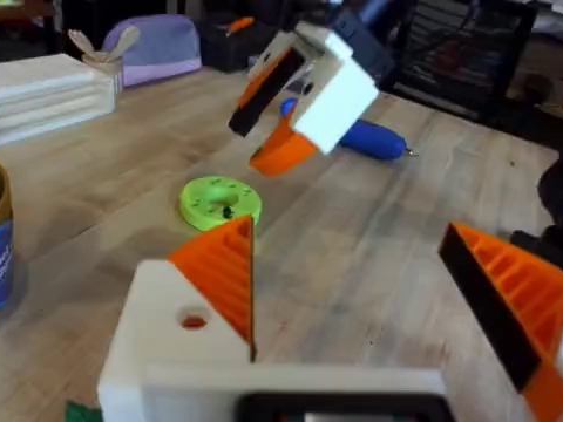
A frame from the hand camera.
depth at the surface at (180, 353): 0.094 m
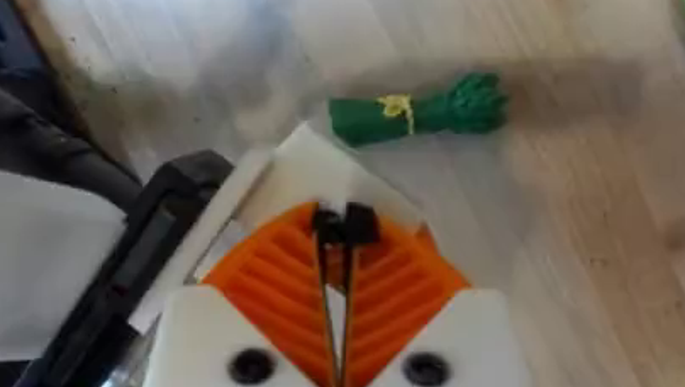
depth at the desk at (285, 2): 0.375 m
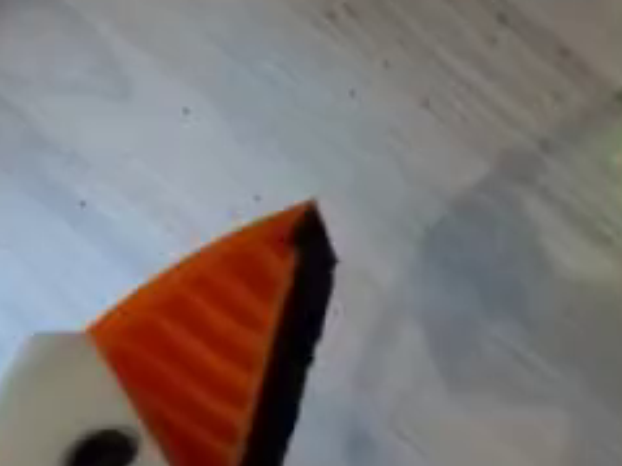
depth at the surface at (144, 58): 0.347 m
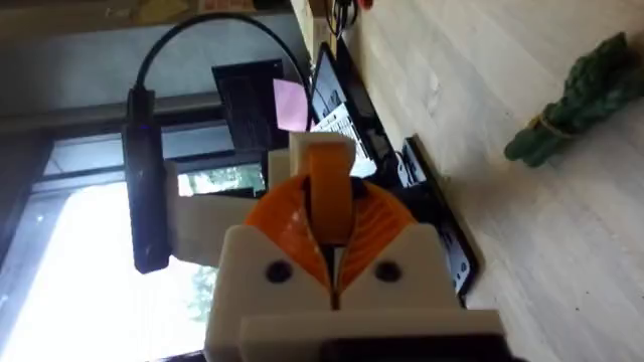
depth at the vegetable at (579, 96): 0.202 m
